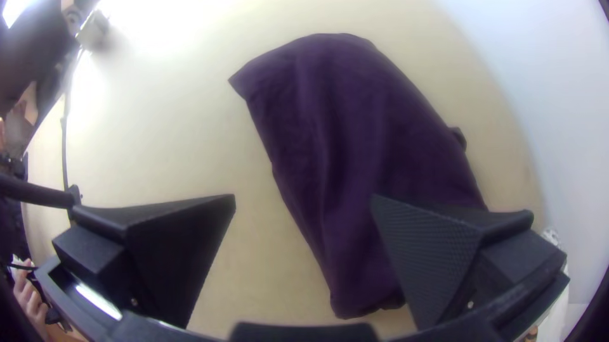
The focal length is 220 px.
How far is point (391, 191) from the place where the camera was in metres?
0.15

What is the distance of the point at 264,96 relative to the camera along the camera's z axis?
0.19 m

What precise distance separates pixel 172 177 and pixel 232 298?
0.479 feet

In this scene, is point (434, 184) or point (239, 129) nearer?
point (434, 184)

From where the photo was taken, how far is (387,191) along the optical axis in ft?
0.48

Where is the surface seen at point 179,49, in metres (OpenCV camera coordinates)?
(-0.180, -0.138, 0.253)

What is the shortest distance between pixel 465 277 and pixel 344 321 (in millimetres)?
203

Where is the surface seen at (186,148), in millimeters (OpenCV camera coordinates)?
(-132, 4, 216)

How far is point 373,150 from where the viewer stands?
15.5 cm

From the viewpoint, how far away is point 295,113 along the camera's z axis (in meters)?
0.19

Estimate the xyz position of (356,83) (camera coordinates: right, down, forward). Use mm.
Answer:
(44, -52, 176)

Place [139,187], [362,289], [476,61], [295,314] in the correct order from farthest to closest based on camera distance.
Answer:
[476,61] > [139,187] > [295,314] > [362,289]

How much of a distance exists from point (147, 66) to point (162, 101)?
0.08 metres

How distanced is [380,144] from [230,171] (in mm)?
146

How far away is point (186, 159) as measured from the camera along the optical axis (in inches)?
8.38

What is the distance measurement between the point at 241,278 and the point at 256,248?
0.125 feet

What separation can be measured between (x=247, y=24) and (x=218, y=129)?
16.1cm

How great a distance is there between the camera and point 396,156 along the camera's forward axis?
0.501 feet

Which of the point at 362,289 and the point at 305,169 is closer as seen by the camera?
the point at 362,289

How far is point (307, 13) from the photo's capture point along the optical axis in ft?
0.91

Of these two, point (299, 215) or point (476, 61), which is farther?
point (476, 61)

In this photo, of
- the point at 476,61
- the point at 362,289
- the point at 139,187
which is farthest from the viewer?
the point at 476,61

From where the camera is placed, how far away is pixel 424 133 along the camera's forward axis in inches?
6.05
